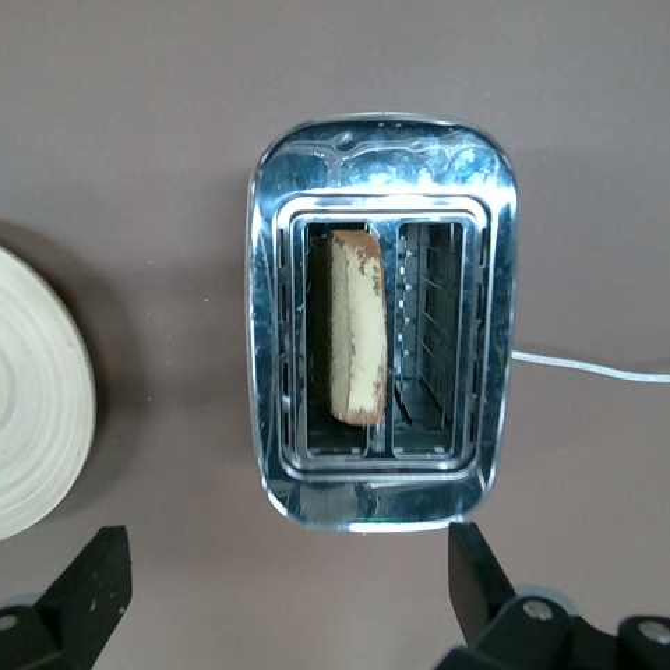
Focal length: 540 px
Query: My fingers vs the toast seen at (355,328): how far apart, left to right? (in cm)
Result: right by 2.6 centimeters
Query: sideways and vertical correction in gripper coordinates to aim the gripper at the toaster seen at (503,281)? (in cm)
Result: right by 11.3 centimeters, then up by 7.4 centimeters
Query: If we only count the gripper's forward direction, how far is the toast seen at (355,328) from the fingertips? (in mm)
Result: 106 millimeters
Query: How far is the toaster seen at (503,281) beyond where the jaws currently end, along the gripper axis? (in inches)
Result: 5.9 inches
